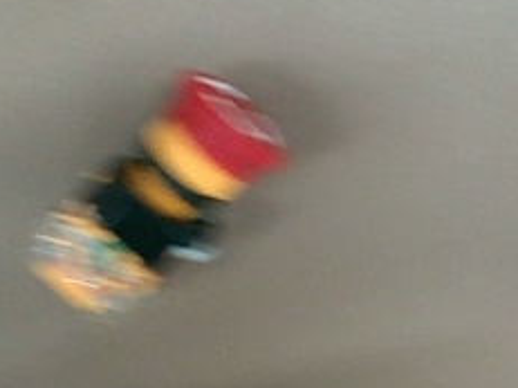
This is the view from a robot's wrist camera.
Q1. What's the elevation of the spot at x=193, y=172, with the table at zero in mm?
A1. It's 30 mm up.

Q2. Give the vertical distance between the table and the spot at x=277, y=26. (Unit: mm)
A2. It's 0 mm up.

